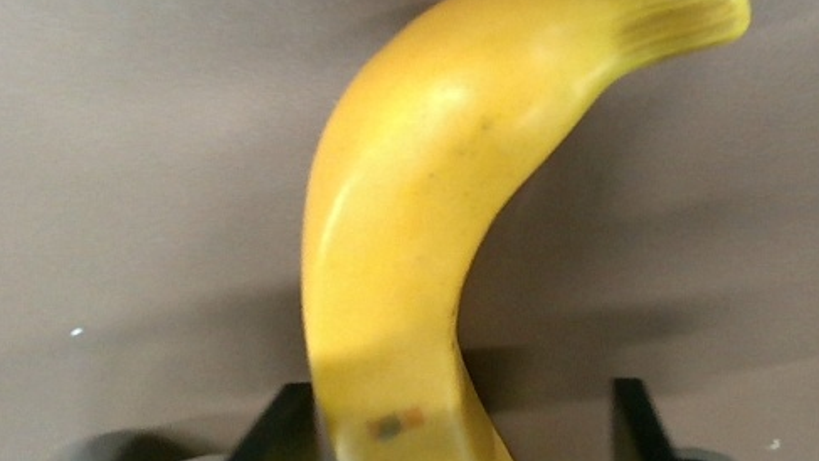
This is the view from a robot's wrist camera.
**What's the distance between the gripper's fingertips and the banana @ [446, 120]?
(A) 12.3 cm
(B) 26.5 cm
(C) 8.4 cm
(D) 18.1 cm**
C

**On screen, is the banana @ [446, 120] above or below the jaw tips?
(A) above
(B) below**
A

